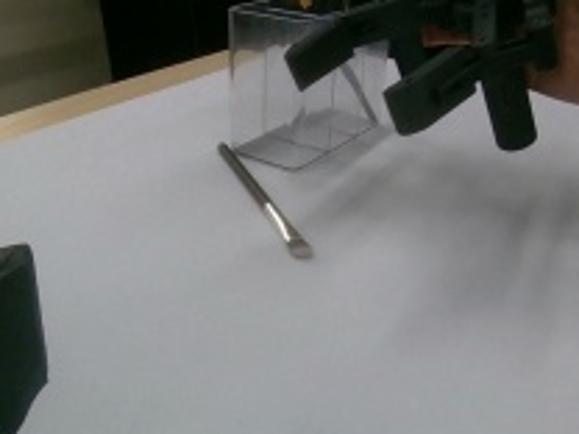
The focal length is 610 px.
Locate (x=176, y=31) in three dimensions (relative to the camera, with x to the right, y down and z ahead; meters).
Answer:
(-0.282, -0.462, 1.512)

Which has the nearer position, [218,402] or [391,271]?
[218,402]

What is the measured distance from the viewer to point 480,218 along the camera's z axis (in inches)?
14.38

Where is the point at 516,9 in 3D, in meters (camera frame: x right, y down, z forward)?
(0.104, -0.095, 0.281)

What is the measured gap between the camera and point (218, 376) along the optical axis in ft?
0.789

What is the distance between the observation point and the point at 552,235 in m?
0.351

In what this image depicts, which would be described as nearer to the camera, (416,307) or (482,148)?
(416,307)

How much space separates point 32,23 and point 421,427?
1709 millimetres

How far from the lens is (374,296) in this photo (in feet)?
0.964

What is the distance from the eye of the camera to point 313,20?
36.7 centimetres

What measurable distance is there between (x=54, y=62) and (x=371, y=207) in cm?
160.5

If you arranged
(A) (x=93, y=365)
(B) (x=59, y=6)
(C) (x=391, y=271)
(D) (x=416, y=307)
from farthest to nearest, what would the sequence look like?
(B) (x=59, y=6), (C) (x=391, y=271), (D) (x=416, y=307), (A) (x=93, y=365)

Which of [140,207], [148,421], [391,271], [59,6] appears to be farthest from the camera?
[59,6]

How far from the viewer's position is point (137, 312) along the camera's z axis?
0.275 m

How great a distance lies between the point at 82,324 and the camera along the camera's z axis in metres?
0.266

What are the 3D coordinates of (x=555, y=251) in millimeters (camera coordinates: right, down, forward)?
(146, 19, 335)

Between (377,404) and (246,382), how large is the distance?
52mm

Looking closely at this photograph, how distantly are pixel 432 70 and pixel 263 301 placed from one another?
0.128m

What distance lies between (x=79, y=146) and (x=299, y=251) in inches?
8.34

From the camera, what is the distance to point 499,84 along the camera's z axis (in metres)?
0.337

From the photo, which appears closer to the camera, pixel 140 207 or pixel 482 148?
pixel 140 207

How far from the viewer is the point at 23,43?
1630 millimetres

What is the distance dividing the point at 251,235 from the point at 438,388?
139 mm
